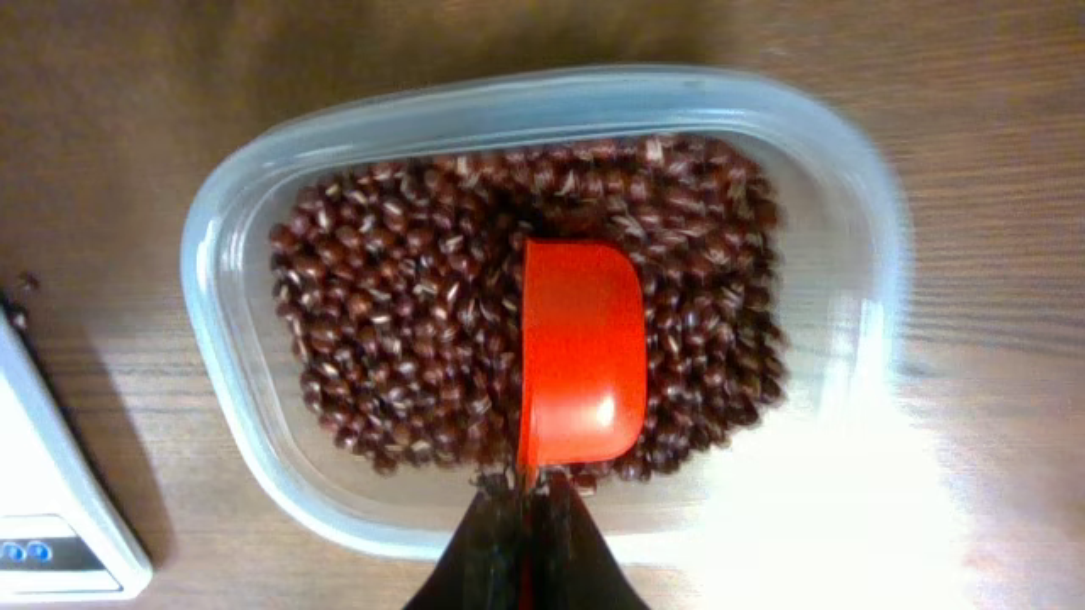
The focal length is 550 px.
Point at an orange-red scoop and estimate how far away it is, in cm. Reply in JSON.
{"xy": [585, 366], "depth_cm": 12.3}
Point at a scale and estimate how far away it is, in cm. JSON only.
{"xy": [73, 560], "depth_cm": 25.3}
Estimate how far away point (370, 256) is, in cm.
14.5
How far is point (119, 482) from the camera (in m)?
0.257
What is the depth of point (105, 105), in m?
0.192
